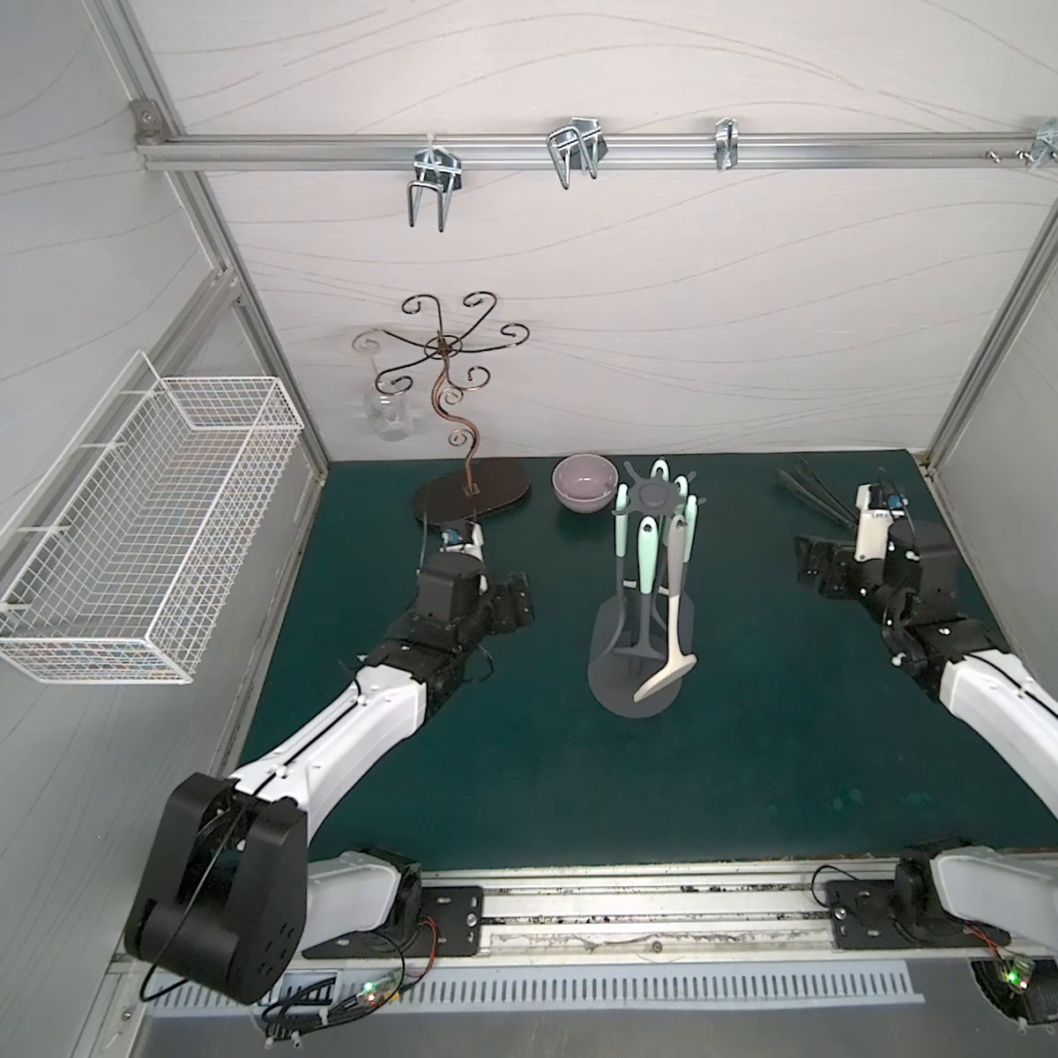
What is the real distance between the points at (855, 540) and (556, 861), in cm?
53.3
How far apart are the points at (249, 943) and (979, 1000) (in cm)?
74.8
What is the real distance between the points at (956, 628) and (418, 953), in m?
0.678
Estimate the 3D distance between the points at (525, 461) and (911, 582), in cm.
69.2
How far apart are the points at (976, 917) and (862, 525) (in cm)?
39.8
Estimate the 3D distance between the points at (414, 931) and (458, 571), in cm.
42.0
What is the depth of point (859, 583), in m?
0.740
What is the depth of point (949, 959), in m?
0.728
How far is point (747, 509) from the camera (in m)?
1.193
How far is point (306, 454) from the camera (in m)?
1.222
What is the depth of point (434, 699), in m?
0.636
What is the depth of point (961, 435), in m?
1.198
